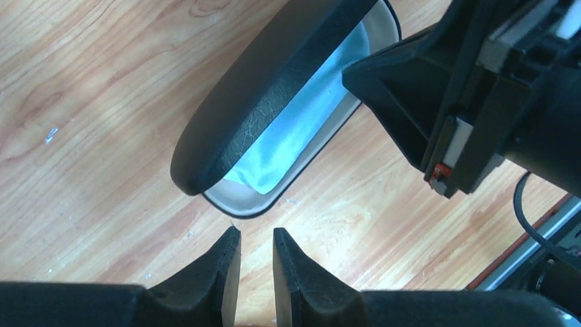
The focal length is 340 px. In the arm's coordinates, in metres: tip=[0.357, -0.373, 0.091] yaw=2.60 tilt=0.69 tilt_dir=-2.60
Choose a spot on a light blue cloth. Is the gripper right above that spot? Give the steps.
Light blue cloth: at (260, 170)
Where the gripper would land: (222, 194)
Error right in the image ≈ 0.023 m
Error up in the image ≈ 0.015 m
Image right, in the arm's axes = (cos(yaw), sin(yaw)) = (cos(2.60), sin(2.60)) = (-0.857, 0.516)
Image up, in the arm's axes = (-sin(yaw), cos(yaw)) = (-0.516, -0.857)
Move = error right · image right + error up · image up = 0.023 · (-0.857, 0.516) + 0.015 · (-0.516, -0.857) = (-0.027, -0.001) m
Goal = tip + move = (0.357, -0.373) + (-0.027, -0.001) = (0.330, -0.374) m
Distance to move = √((-0.027)² + (-0.001)²) = 0.027 m
Lined up (within 0.02 m)? 0.027 ≥ 0.02, so no
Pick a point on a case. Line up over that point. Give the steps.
Case: at (273, 89)
Where the gripper would land: (222, 194)
Error right in the image ≈ 0.006 m
Error up in the image ≈ 0.061 m
Image right, in the arm's axes = (cos(yaw), sin(yaw)) = (cos(2.60), sin(2.60)) = (-0.857, 0.516)
Image up, in the arm's axes = (-sin(yaw), cos(yaw)) = (-0.516, -0.857)
Move = error right · image right + error up · image up = 0.006 · (-0.857, 0.516) + 0.061 · (-0.516, -0.857) = (-0.037, -0.049) m
Goal = tip + move = (0.357, -0.373) + (-0.037, -0.049) = (0.320, -0.422) m
Distance to move = √((-0.037)² + (-0.049)²) = 0.061 m
Already lined up (within 0.02 m)? 0.061 ≥ 0.02, so no
